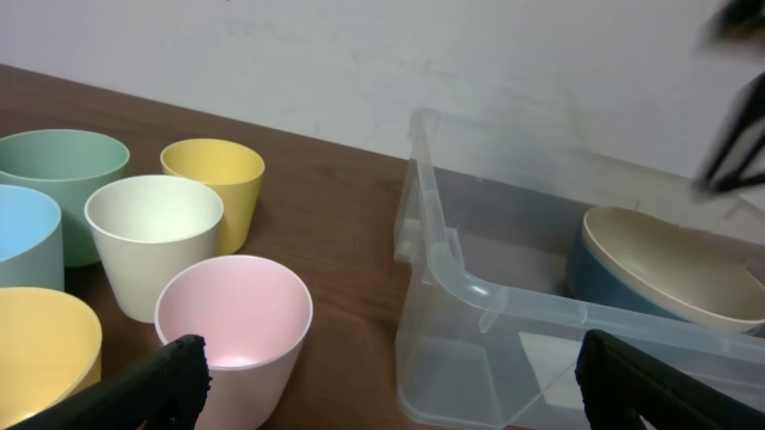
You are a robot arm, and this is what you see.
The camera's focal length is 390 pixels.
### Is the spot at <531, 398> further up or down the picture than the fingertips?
In the picture, the spot at <531, 398> appears further down.

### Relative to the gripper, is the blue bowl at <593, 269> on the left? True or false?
False.

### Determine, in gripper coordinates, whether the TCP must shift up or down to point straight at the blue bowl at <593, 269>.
It's down.

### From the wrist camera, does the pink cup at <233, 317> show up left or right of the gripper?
Left!

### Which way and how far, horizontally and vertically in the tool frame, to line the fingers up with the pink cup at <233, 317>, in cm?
Move 9.5 cm left and 9.2 cm down.

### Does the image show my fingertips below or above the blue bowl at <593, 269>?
The fingertips appear below the blue bowl at <593, 269> in the image.

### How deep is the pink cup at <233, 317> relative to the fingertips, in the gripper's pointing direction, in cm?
It's 11.9 cm.

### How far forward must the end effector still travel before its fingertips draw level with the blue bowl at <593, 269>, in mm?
Approximately 226 mm.

